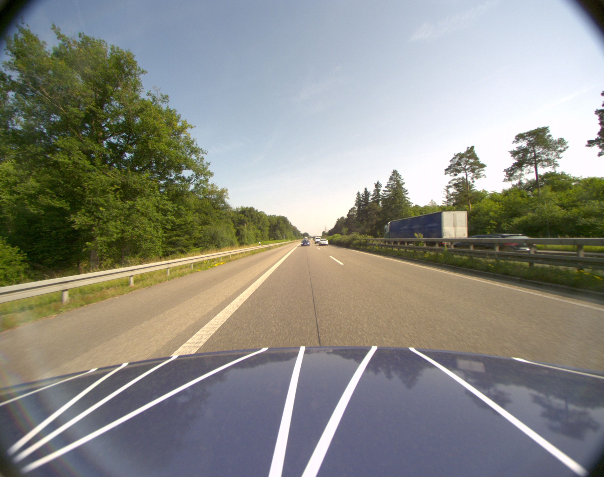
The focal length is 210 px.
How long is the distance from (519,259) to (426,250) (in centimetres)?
581

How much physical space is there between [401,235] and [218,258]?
2648 cm

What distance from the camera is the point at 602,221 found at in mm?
23985

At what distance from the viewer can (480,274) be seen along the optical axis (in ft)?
27.0

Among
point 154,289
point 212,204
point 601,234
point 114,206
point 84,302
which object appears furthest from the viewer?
point 212,204

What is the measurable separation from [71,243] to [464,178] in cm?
6659

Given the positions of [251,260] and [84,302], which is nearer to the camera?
[84,302]

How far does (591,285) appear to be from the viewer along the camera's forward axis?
17.4 feet

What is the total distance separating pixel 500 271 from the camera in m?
7.61

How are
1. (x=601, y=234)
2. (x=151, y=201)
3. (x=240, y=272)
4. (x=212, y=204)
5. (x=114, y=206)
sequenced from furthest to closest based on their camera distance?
(x=212, y=204), (x=601, y=234), (x=151, y=201), (x=114, y=206), (x=240, y=272)

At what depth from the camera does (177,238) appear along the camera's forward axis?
83.8 ft

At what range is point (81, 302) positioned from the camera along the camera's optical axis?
18.7 feet

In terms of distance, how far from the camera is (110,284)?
644 centimetres

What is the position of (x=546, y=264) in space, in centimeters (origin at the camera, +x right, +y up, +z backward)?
(770, -75, -671)

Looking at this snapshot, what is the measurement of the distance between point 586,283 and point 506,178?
3956 centimetres

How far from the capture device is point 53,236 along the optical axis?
23.6m

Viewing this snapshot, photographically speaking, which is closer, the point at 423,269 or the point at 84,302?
the point at 84,302

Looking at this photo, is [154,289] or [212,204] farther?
[212,204]

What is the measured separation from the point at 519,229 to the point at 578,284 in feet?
122

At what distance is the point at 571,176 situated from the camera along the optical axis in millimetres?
42861

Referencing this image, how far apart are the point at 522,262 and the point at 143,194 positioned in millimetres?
20924

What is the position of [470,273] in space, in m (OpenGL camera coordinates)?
(6.79, -1.31, -8.60)

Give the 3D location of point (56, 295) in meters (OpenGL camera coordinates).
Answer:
(-5.87, -1.31, -5.05)
